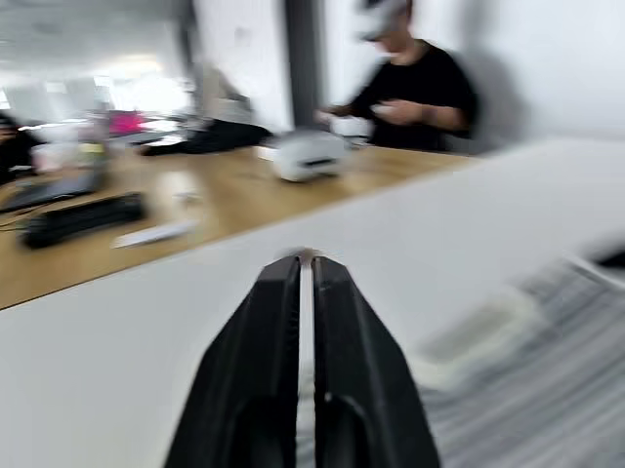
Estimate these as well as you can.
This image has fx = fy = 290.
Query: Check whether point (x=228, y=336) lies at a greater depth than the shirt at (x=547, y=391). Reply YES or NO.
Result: NO
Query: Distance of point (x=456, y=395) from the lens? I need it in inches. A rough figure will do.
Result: 7 in
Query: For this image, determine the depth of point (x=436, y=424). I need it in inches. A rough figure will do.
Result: 7 in
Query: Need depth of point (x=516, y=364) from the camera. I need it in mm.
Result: 201 mm
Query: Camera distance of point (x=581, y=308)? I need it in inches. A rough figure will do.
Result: 9 in
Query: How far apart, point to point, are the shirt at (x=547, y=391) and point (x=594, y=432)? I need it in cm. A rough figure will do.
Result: 3 cm
